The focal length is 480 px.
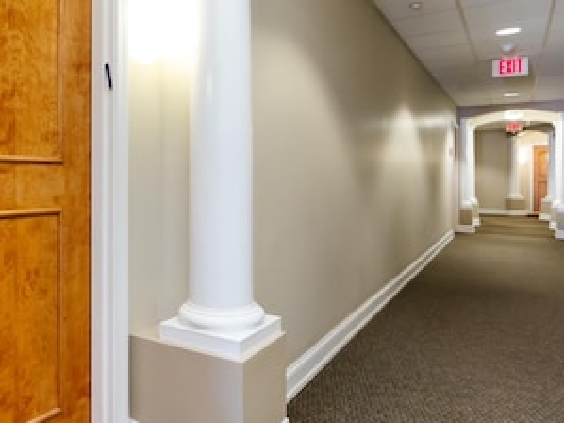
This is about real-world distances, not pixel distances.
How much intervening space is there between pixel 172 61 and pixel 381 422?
1.88 meters

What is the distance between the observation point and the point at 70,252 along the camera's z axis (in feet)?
5.42

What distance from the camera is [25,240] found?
147 cm

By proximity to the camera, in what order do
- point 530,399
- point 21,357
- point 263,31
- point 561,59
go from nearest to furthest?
1. point 21,357
2. point 263,31
3. point 530,399
4. point 561,59

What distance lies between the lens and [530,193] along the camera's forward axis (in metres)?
16.6

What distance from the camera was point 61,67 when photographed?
5.11 feet

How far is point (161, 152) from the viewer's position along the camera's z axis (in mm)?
1935

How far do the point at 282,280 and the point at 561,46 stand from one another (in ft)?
16.3

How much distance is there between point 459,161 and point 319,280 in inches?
326

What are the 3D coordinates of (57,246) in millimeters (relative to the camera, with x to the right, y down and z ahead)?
(-821, 130, 1602)

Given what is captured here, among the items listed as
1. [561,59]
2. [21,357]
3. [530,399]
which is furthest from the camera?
[561,59]

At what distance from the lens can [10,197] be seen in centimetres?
140

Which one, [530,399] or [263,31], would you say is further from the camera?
[530,399]

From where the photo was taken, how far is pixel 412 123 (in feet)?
19.3

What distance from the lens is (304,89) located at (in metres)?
2.75

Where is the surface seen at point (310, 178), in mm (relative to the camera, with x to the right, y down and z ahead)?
(123, -201, 2875)

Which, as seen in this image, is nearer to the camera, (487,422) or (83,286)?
(83,286)

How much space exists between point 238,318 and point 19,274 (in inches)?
31.4

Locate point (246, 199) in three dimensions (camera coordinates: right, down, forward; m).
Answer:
(-0.16, -0.05, 1.84)

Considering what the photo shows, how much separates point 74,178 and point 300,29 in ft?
5.34

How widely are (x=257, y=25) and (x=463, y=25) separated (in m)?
3.24

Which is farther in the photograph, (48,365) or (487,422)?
(487,422)

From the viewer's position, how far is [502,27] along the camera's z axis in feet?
16.3
